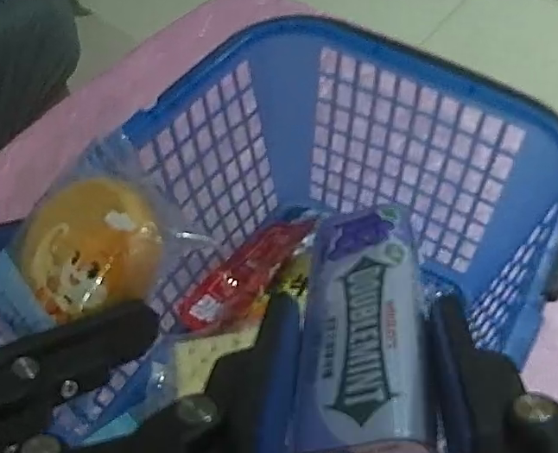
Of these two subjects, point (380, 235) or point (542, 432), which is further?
point (380, 235)

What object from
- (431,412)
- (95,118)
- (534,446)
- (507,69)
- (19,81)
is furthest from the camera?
(507,69)

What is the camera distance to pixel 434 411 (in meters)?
0.097

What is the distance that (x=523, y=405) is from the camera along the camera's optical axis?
0.076m

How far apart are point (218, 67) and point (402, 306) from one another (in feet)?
0.525

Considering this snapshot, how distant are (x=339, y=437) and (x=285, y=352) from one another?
20mm

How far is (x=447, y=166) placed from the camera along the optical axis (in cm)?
24.1

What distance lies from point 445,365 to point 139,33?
1.189 meters

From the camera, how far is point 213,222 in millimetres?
282

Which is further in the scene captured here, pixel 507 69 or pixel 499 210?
pixel 507 69

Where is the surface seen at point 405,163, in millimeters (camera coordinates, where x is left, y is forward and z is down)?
(-63, 257, -31)

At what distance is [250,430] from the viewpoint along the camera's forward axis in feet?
0.264

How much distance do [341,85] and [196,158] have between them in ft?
0.259

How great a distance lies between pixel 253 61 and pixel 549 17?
44.94 inches

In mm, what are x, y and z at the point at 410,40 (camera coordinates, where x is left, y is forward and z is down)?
(-275, 1056, -397)

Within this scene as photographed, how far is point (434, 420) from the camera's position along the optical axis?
9.6 centimetres

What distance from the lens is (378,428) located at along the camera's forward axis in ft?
0.302

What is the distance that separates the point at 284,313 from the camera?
113 mm

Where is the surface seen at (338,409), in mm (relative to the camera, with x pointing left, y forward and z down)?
(-11, 99, 36)

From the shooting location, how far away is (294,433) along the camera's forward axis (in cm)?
10.0

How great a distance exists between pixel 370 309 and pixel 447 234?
169 millimetres

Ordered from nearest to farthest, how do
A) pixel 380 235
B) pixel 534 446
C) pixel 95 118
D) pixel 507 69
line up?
pixel 534 446 < pixel 380 235 < pixel 95 118 < pixel 507 69

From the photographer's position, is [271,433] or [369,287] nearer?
[271,433]
